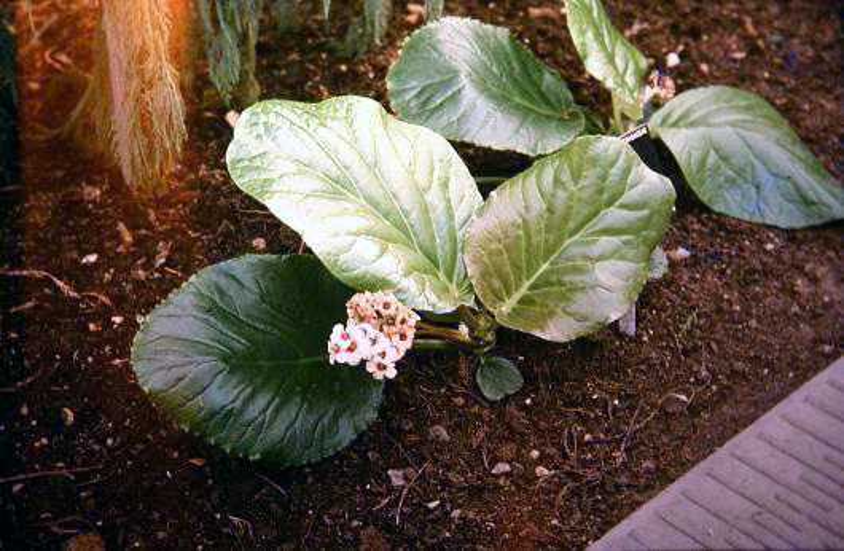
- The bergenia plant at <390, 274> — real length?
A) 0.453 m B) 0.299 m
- A) 0.453 m
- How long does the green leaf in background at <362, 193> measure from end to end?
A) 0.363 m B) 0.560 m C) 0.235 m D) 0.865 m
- C) 0.235 m
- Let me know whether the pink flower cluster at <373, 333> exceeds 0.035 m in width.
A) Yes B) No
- A) Yes
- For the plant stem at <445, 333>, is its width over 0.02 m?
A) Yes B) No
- B) No
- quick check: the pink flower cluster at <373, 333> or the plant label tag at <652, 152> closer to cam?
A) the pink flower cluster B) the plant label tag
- A) the pink flower cluster
